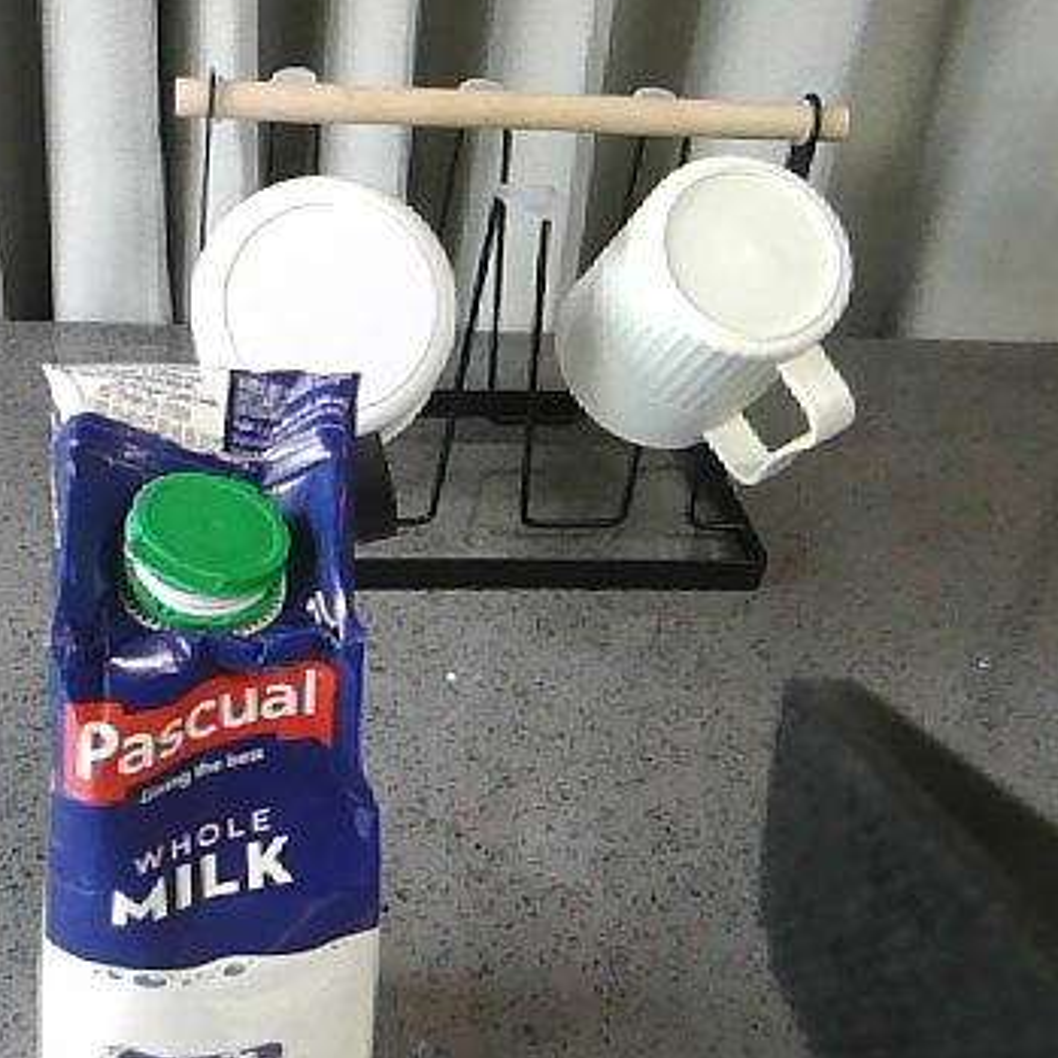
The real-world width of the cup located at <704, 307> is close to 3.9 inches.
